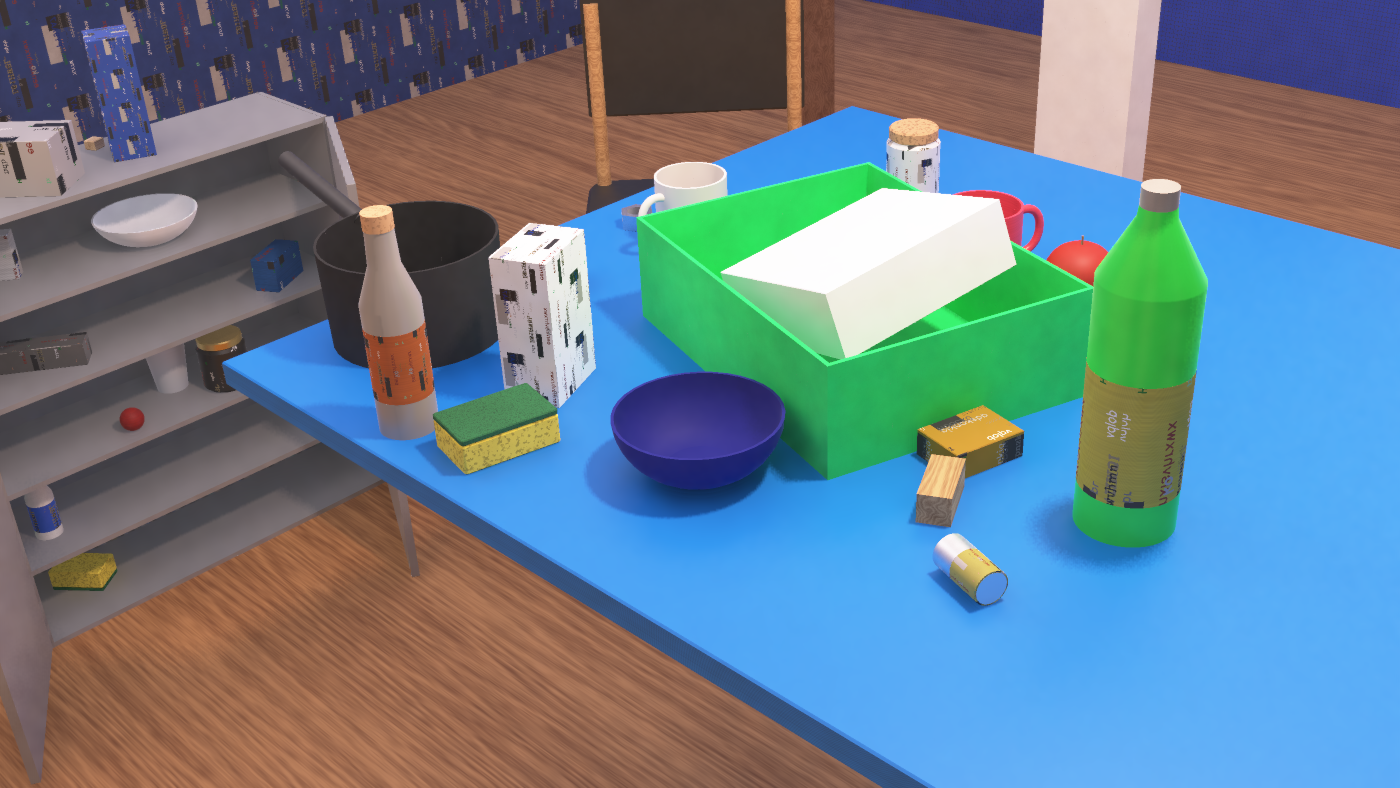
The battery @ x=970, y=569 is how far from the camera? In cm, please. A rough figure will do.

The camera is separated from the battery @ x=970, y=569 by 124 centimetres.

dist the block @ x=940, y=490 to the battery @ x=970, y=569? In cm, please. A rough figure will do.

The segment joining the block @ x=940, y=490 and the battery @ x=970, y=569 has a length of 12 centimetres.

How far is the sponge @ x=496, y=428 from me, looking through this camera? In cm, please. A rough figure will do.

The sponge @ x=496, y=428 is at a depth of 145 centimetres.

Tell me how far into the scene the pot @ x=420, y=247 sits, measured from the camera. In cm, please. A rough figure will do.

The pot @ x=420, y=247 sits 177 centimetres from the camera.

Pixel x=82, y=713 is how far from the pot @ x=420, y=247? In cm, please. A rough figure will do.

The actual distance between the pot @ x=420, y=247 and pixel x=82, y=713 is close to 114 centimetres.

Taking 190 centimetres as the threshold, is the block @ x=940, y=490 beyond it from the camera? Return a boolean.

False

